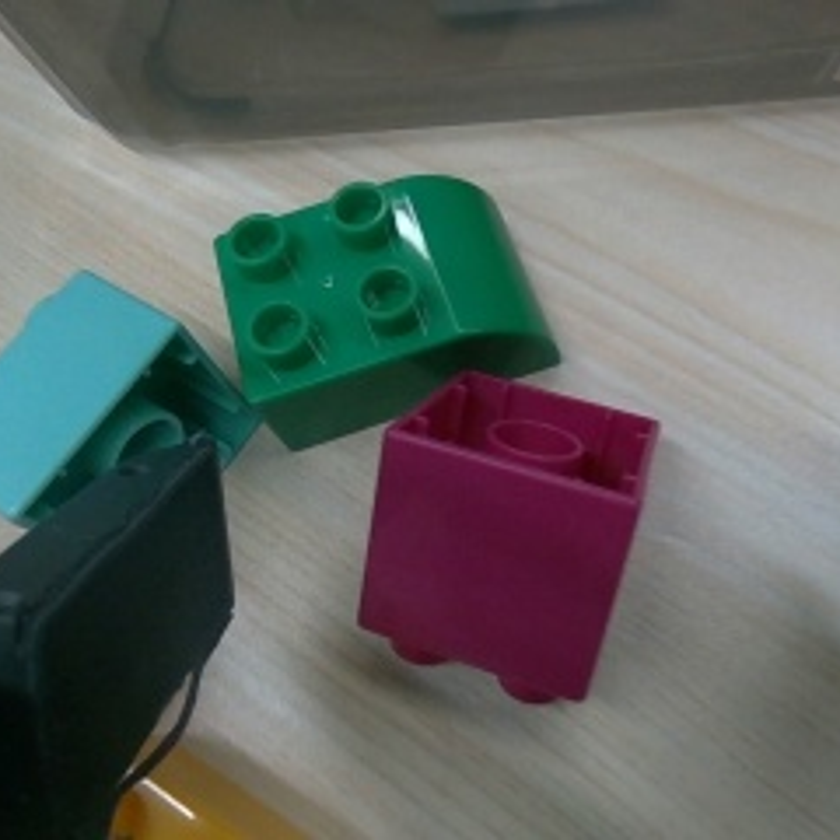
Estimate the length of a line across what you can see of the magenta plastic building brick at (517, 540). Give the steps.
Real span ≈ 2.6 cm
Edge pixels: (375, 502), (621, 568)
Span in the image = √((621 - 375)² + (568 - 502)²) = 255 px
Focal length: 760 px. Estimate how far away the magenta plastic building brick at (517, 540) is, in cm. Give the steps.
Distance = focal length × real span / span in the image = 760 × 2.6 / 255 = 7.7 cm
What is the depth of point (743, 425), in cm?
12.3
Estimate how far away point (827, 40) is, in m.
0.132
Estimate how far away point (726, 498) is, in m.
0.118
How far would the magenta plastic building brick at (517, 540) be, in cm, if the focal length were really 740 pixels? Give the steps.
Distance = focal length × real span / span in the image = 740 × 2.6 / 255 = 7.5 cm
